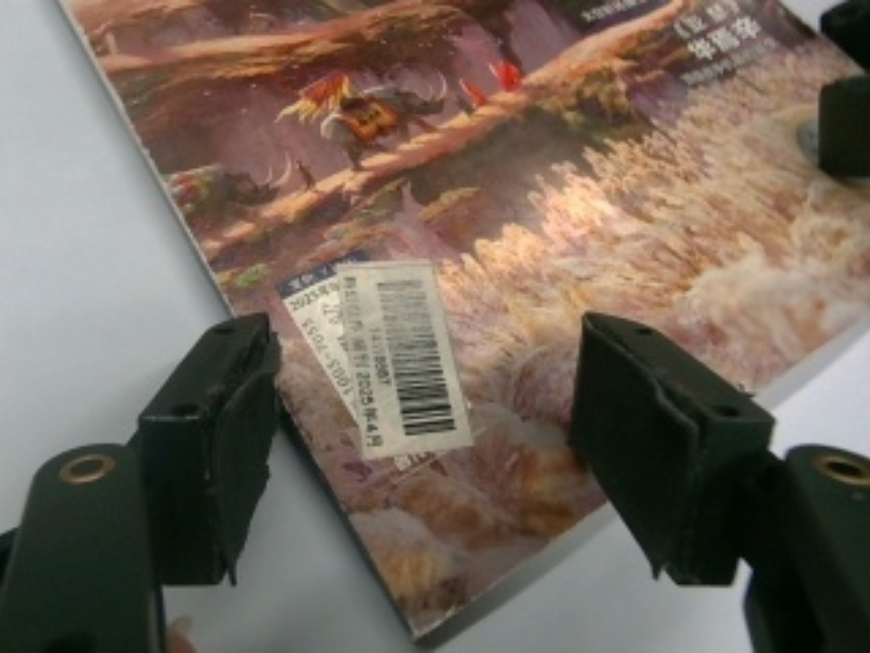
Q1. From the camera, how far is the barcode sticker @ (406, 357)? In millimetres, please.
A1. roughly 101mm

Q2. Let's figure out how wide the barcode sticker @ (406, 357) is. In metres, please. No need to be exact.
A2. roughly 0.02m

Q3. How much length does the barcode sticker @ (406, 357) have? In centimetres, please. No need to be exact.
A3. roughly 3cm

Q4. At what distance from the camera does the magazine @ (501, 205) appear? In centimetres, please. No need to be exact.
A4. roughly 12cm

